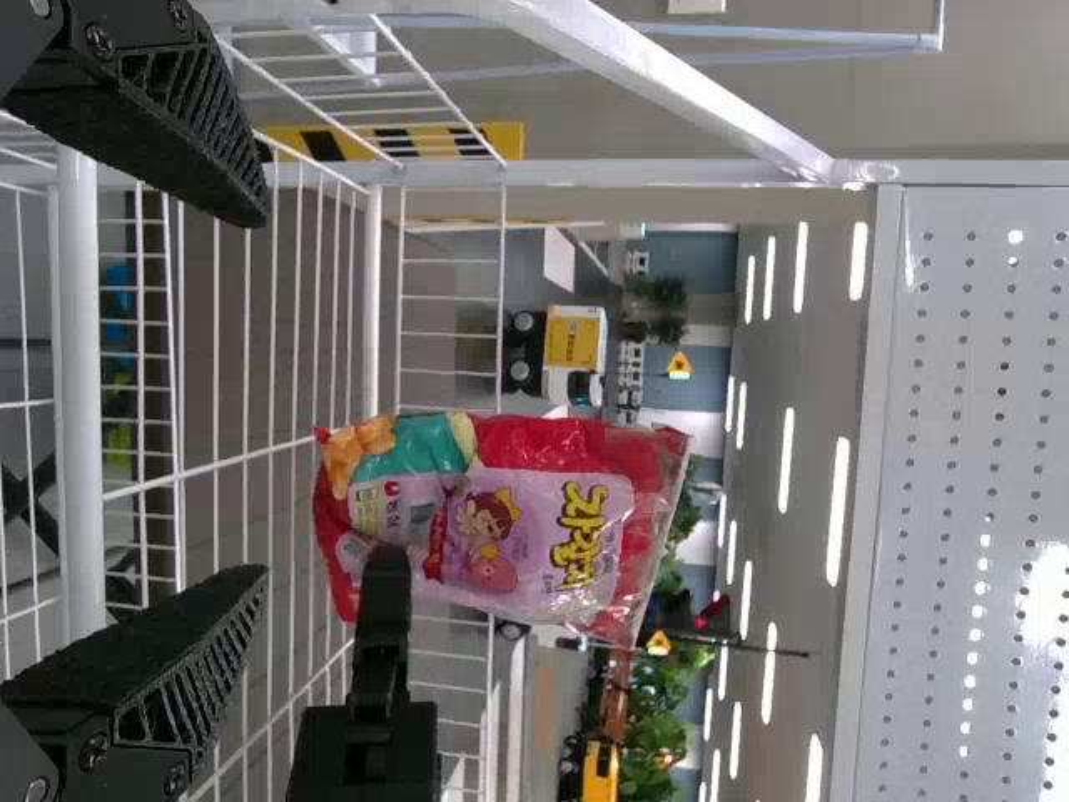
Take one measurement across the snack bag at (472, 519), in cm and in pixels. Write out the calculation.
True size ~ 20.5 cm
Edge pixels: (315, 506), (666, 537)
Size in pixels = sqrt((666 - 315)**2 + (537 - 506)**2) = 352 px
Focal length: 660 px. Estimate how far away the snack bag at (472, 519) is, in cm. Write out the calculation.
Depth = focal length * true size / size in pixels = 660 * 20.5 / 352 = 38.4 cm
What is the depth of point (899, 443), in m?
0.42
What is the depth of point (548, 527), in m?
0.36
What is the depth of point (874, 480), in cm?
42.6
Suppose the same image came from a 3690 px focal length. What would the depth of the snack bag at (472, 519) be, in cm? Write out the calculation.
Depth = focal length * true size / size in pixels = 3690 * 20.5 / 352 = 214.9 cm
